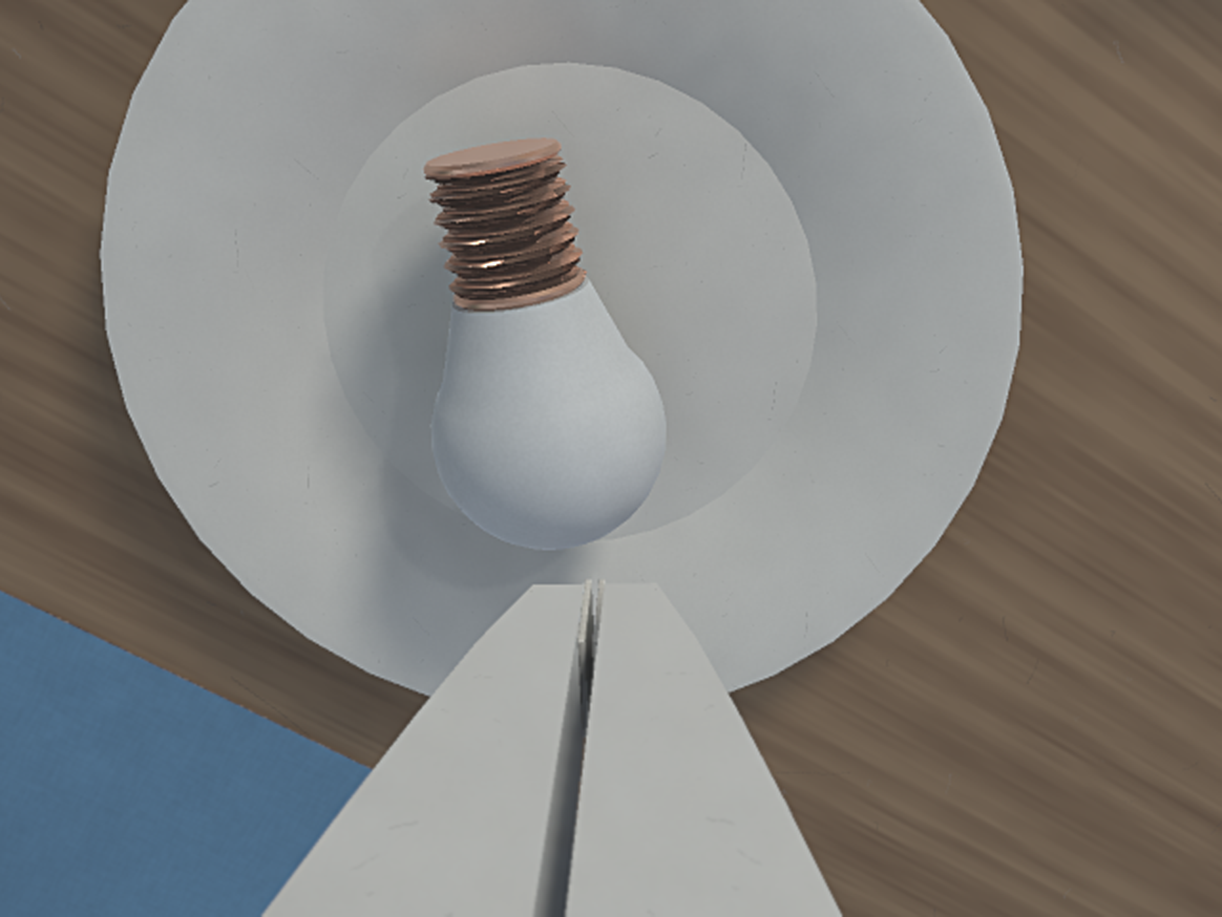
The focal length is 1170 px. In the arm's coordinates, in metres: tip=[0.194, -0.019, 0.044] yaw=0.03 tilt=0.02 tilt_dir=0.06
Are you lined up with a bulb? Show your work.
Bulb: pixel (533, 362)
Where the gripper would land: (609, 441)
Error right in the image: about -0.014 m
Error up in the image: about 0.014 m
Image right, in the arm's axes = (cos(yaw), sin(yaw)) = (cos(0.03), sin(0.03)) = (1.000, 0.030)
Image up, in the arm's axes = (-sin(yaw), cos(yaw)) = (-0.030, 1.000)
Move = error right * image right + error up * image up = -0.014 * (1.000, 0.030) + 0.014 * (-0.030, 1.000) = (-0.014, 0.014) m
New position = tip + move = (0.194, -0.019) + (-0.014, 0.014) = (0.180, -0.005) m
Length of the move = sqrt((-0.014)^2 + 0.014^2) = 0.01980 m
Lined up (within 0.02 m)? 0.01980 < 0.02, so yes
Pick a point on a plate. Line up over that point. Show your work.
Plate: pixel (709, 235)
Where the gripper would land: (609, 441)
Error right in the image: about 0.020 m
Error up in the image: about 0.027 m
Image right, in the arm's axes = (cos(yaw), sin(yaw)) = (cos(0.03), sin(0.03)) = (1.000, 0.030)
Image up, in the arm's axes = (-sin(yaw), cos(yaw)) = (-0.030, 1.000)
Move = error right * image right + error up * image up = 0.020 * (1.000, 0.030) + 0.027 * (-0.030, 1.000) = (0.019, 0.028) m
New position = tip + move = (0.194, -0.019) + (0.019, 0.028) = (0.213, 0.009) m
Length of the move = sqrt(0.019^2 + 0.028^2) = 0.034 m
Lined up before moving (within 0.02 m)? 0.034 >= 0.02, so no
